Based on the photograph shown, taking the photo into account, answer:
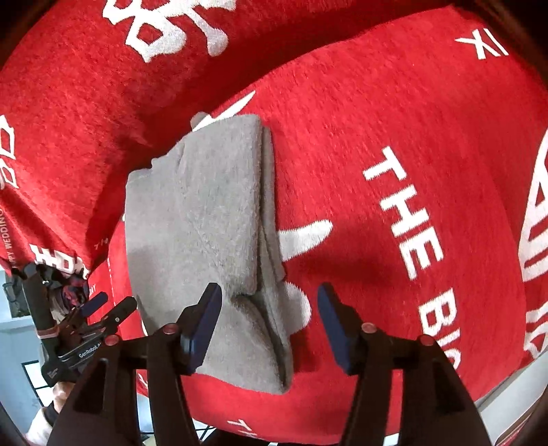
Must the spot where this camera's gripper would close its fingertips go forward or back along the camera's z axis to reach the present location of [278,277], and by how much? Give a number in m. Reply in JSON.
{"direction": "forward", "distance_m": 0.059}

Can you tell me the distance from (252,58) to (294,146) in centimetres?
14.9

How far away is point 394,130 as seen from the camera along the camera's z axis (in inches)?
5.96

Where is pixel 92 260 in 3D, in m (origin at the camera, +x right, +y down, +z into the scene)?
(-0.601, 0.096, 0.529)

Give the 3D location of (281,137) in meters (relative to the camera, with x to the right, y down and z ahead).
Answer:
(0.013, -0.100, 0.204)

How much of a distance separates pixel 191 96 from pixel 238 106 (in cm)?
7.2

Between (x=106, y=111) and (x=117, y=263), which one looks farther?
(x=117, y=263)

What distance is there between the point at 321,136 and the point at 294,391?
0.263m

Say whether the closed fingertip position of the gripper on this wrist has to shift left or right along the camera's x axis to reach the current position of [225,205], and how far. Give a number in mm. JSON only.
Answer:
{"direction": "left", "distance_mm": 42}

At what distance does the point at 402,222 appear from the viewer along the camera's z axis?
0.474 feet

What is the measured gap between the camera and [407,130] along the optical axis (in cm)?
14.5

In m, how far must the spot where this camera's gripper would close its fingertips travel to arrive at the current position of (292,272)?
0.063

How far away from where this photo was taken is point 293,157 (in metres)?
0.196

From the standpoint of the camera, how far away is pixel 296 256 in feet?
0.616

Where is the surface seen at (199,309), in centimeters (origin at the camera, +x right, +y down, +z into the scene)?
(-3.4, 3.7, 9.5)

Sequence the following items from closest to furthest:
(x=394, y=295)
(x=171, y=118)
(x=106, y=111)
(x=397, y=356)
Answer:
(x=397, y=356) → (x=394, y=295) → (x=106, y=111) → (x=171, y=118)

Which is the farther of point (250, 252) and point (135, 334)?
point (135, 334)

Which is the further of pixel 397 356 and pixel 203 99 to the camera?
pixel 203 99

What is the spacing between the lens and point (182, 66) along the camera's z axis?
182 mm

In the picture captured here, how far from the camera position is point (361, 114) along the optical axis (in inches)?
6.54

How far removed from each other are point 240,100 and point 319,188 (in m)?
0.172

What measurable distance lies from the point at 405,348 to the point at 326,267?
4.38 inches

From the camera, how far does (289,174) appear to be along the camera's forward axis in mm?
197

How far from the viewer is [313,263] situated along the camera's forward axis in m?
0.180

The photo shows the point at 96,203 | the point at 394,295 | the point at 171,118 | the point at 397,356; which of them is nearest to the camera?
the point at 397,356

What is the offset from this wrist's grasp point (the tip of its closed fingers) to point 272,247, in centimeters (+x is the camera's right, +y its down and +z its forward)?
(0.2, -2.3, 6.2)
